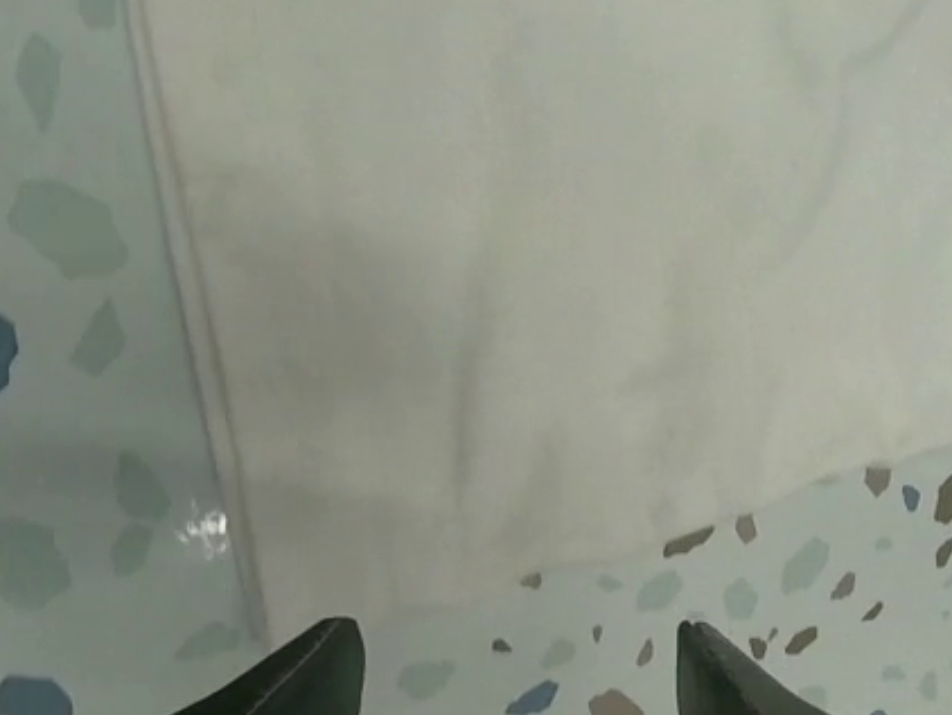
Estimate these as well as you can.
How far ahead of your fingertips is the white cloth @ (583,246), counting only the way the gripper faces? Tell me briefly.
Approx. 4.0 inches.

does the tool need to go right to center on the white cloth @ (583,246)
Yes.

